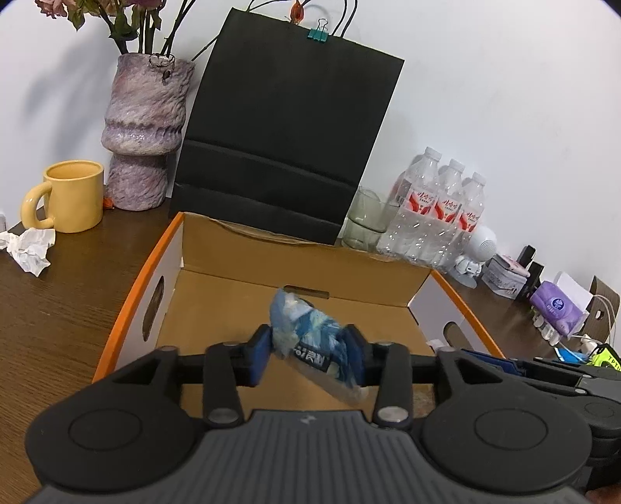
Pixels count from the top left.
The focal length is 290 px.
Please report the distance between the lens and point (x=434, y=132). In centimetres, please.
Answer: 48.4 centimetres or so.
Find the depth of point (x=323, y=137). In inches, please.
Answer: Close to 14.6 inches.
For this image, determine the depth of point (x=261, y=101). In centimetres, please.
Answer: 34.2 centimetres.
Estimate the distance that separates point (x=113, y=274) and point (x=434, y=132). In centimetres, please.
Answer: Somewhere around 57.3 centimetres.
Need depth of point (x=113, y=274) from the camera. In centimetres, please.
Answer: It's 27.0 centimetres away.
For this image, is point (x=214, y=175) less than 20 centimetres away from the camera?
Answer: No.
